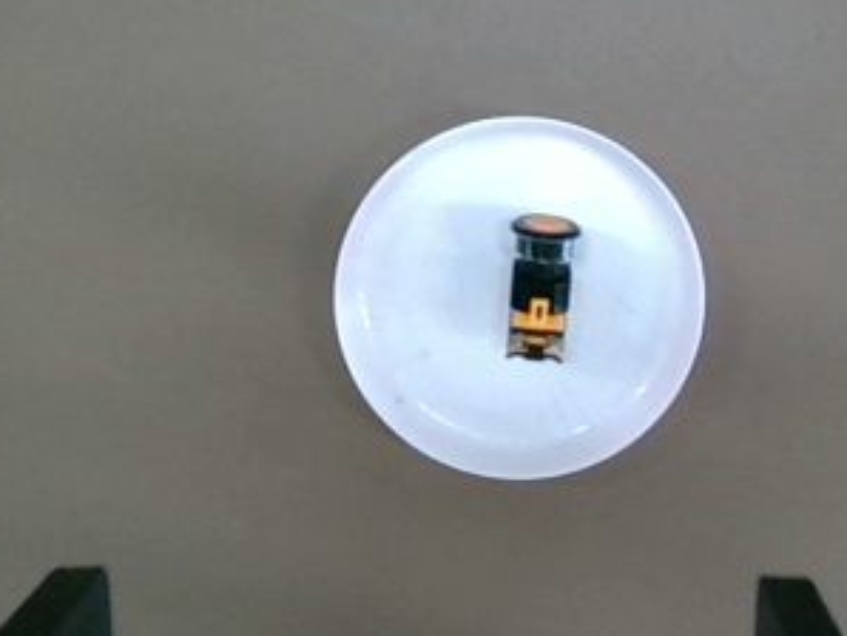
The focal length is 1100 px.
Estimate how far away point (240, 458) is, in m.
0.579
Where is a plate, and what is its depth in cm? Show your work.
Position in the image: (430, 242)
Endpoints: (336, 298), (703, 298)
Size in the image = 703 − 336 = 367 px
Actual size ≈ 18.4 cm
Distance = focal length × actual size ÷ size in the image = 1100 × 18.4 ÷ 367 = 55.1 cm
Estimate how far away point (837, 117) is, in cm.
55.8
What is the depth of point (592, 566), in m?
0.586
